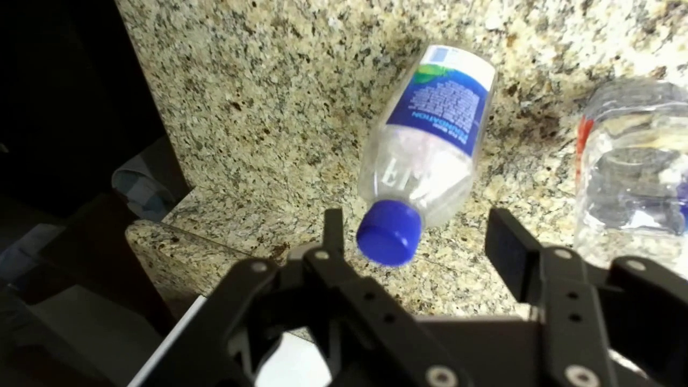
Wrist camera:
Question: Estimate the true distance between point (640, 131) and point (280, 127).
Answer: Straight line: 315 millimeters.

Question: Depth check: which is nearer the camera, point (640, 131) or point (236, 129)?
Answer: The nearer one is point (640, 131).

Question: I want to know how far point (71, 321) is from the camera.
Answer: Estimated at 2101 millimeters.

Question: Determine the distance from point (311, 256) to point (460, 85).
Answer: Best guess: 167 millimeters.

